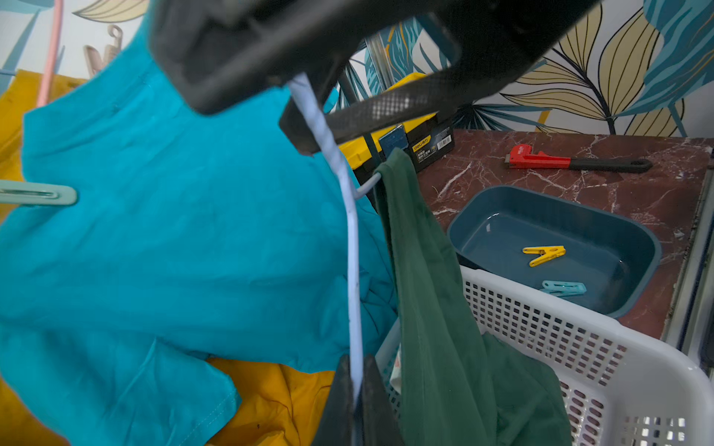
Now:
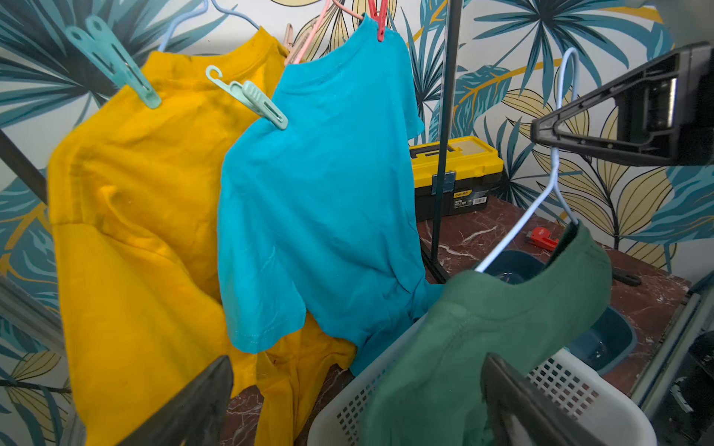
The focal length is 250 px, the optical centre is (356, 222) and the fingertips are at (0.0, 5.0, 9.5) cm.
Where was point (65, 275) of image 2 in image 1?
out of view
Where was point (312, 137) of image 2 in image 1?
[138, 188]
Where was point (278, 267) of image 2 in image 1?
[168, 363]
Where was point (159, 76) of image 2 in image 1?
out of view
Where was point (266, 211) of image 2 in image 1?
[106, 314]
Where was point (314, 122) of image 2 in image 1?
[131, 168]
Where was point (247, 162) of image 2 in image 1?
[22, 277]
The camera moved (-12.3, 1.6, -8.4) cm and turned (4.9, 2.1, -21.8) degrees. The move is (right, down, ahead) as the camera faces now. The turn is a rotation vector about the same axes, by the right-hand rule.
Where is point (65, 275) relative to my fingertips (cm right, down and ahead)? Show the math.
Same point in image 1: out of view, so can't triangulate
Estimated depth ~ 14.5 cm
Right of the camera ~ -16.9 cm
Down from the camera ~ 2.9 cm
Offset = (right, down, depth) - fingertips = (-16.9, 2.9, 14.5) - (0.0, 5.0, 9.5) = (-16.9, -2.1, 5.0) cm
If I closed now, would that point be between the fingertips? no
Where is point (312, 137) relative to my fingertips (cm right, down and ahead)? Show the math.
Same point in image 1: (138, 188)
Lens distortion: small
With the camera's turn undone = (138, 188) rotated by (-4.9, -2.1, 21.8) degrees = (151, 128)
Disparity in x = 151 - 312 = -161 px
Pixels from centre = 151 - 356 = -205 px
Depth = (focal length * move right - pixels from centre * move ahead) / disparity = (250 * (-12.3) - (-205) * (-8.4)) / (-161) = (-3075 - 1722) / (-161) = -4797 / (-161) = 29.8 cm
Right of the camera ~ -5.2 cm
Down from the camera ~ -9.5 cm
Offset = (right, down, depth) - fingertips = (-5.2, -9.5, 29.8) - (0.0, 5.0, 9.5) = (-5.2, -14.5, 20.3) cm
If I closed now, would that point be between the fingertips? no
